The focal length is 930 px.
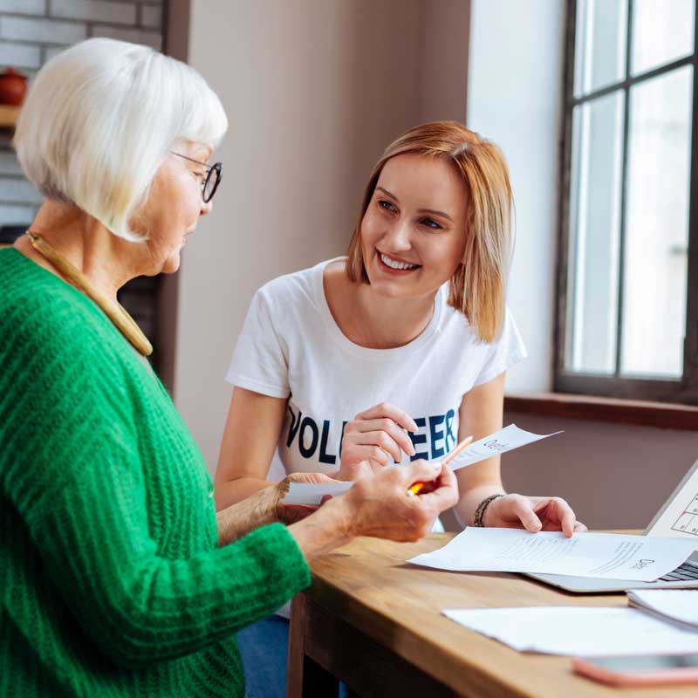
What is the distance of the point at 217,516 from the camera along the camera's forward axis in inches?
50.1

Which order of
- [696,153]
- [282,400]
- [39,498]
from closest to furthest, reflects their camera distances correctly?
[39,498], [282,400], [696,153]

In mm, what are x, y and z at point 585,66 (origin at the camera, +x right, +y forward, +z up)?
(704, 2752, 839)

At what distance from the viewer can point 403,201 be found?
1.66m

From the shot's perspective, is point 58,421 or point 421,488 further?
point 421,488

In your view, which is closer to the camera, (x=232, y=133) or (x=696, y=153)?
(x=696, y=153)

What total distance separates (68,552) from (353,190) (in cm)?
231

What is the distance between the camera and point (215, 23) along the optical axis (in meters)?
2.80

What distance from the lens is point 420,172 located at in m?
1.65

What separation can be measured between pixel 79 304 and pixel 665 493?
5.13 ft

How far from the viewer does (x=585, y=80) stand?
2.75 metres

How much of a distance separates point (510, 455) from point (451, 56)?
1.21 metres

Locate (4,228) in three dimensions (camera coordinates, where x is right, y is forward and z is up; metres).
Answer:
(-1.07, 2.87, 0.38)

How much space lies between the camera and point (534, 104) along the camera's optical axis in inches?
108

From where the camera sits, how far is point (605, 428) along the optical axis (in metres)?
2.26

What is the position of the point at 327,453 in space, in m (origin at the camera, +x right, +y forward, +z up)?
(-0.04, 1.65, -0.19)

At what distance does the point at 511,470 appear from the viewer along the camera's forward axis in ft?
8.39

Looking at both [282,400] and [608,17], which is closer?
[282,400]

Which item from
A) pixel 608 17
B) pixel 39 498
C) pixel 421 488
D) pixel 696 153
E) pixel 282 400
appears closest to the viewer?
pixel 39 498

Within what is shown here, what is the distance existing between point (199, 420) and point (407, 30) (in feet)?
4.65

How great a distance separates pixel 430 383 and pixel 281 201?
1.34 meters

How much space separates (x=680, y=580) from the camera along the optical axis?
3.53ft

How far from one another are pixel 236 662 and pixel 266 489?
0.86ft
